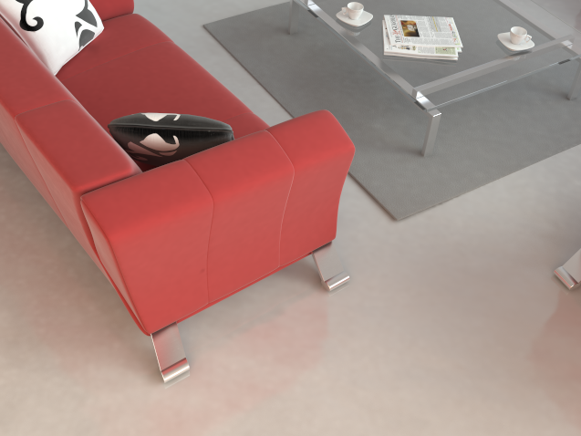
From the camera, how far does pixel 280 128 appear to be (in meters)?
2.62

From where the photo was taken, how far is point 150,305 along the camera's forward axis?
259cm

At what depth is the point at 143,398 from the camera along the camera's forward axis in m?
2.67

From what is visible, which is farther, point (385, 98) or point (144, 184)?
point (385, 98)

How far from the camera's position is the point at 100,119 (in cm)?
312

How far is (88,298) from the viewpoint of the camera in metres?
2.96

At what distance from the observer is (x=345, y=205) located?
3396mm

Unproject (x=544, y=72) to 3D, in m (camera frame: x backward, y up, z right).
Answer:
(-4.20, 0.76, 1.33)

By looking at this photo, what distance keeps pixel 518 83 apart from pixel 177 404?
2.48 meters

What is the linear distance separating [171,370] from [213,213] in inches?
23.9

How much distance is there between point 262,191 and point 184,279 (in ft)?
1.29

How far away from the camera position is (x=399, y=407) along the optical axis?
2.69 m

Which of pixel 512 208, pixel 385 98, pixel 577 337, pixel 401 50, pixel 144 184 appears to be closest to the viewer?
pixel 144 184

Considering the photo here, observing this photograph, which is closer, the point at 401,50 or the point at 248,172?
the point at 248,172

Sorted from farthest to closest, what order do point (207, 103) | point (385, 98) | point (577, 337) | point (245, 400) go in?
1. point (385, 98)
2. point (207, 103)
3. point (577, 337)
4. point (245, 400)

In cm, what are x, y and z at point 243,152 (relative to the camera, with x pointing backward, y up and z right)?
(-251, 20, -14)

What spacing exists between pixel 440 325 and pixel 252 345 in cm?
70

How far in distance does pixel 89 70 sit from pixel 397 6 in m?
1.58

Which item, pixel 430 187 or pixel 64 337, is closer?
pixel 64 337

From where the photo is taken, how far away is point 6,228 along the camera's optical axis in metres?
3.19

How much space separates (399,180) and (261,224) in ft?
3.34

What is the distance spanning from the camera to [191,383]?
8.92 ft

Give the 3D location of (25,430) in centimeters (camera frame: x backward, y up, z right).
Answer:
(-256, -67, -84)
